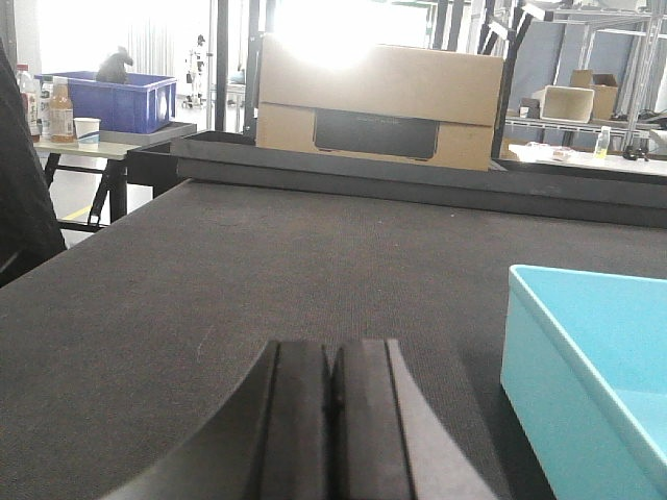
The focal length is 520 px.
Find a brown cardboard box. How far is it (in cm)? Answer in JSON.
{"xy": [380, 99], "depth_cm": 108.8}
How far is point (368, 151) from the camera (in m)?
1.14
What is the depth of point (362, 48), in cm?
106.0
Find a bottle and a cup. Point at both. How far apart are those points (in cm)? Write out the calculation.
Bottle: at (60, 109), depth ≈ 167.8 cm
Cup: at (87, 129), depth ≈ 169.9 cm
Difference across the image ≈ 9.4 cm
Depth difference = 169.9 - 167.8 = 2.1 cm
Total distance = sqrt(difference across the image^2 + depth difference^2) = sqrt(9.4^2 + 2.1^2) = 9.6 cm
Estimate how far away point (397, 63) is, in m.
1.07
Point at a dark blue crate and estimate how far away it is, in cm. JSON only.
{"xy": [108, 101], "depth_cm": 178.9}
